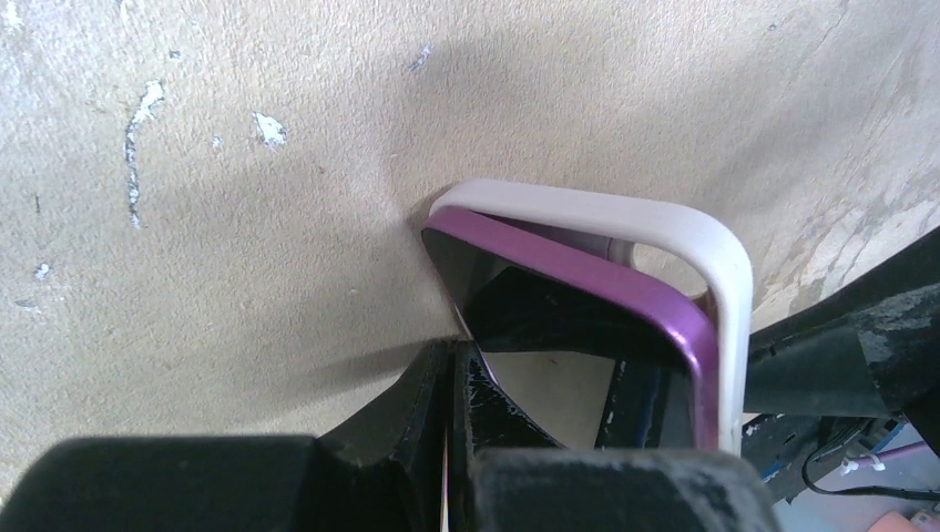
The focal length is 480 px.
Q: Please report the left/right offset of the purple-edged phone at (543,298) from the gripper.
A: 22 millimetres to the right or so.
